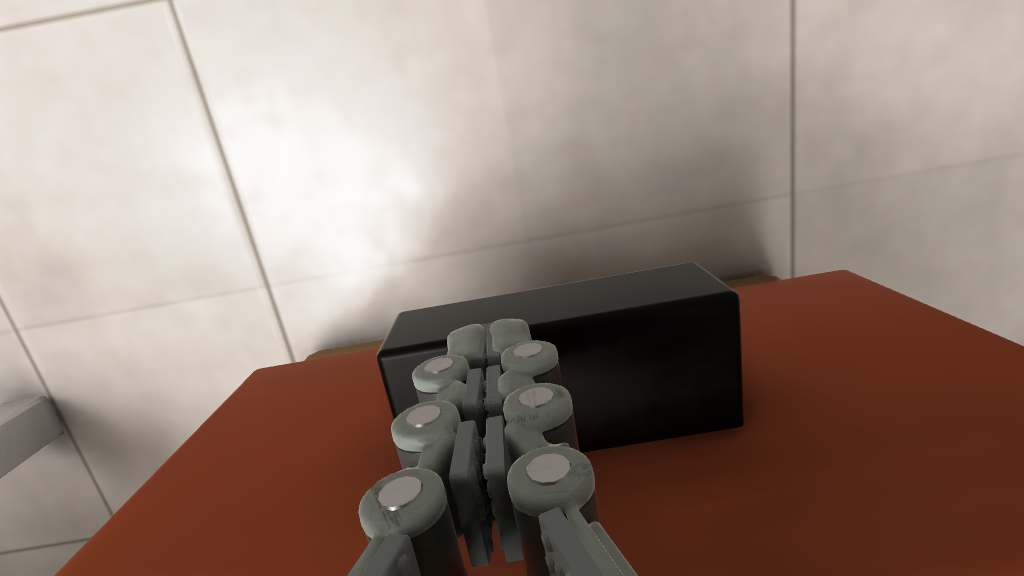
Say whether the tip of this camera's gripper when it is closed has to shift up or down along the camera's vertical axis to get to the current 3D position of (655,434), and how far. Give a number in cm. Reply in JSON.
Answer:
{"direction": "down", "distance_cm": 2.4}

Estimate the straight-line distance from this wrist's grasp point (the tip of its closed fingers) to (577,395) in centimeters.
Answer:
3.8

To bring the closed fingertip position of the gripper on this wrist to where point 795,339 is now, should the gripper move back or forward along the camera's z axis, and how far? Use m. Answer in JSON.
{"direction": "forward", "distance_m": 0.080}

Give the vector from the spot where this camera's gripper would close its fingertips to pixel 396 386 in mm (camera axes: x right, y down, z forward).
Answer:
(-33, 6, 21)

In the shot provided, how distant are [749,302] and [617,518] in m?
0.168

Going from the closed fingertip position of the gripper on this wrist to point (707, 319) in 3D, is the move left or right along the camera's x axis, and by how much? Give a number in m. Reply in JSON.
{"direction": "right", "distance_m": 0.068}

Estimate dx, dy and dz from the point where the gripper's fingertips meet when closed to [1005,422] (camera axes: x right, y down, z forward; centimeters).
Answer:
(15.8, 1.5, 1.0)

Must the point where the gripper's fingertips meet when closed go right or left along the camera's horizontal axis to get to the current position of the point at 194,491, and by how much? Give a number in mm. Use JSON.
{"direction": "left", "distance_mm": 117}

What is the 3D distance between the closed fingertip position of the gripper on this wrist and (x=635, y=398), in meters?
0.055

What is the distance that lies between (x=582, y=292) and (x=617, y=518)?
0.075 m

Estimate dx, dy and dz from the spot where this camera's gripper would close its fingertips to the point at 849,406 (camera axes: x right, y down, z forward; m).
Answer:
(0.123, 0.015, 0.030)

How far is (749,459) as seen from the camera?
0.161 m

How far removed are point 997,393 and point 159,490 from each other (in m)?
0.306

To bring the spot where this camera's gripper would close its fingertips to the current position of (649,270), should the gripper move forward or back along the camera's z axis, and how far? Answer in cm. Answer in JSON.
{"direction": "forward", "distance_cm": 4.8}

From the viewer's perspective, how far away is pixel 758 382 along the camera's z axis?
0.658ft

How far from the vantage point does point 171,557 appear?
16.4 centimetres

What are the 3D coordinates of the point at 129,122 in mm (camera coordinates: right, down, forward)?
(-394, -170, 525)

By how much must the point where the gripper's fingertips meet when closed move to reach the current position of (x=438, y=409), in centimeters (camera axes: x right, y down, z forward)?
(-1.1, 0.0, -3.5)

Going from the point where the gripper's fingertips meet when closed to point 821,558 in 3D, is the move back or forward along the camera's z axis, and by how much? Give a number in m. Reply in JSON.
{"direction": "back", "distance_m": 0.022}

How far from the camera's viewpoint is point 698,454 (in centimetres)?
16.7
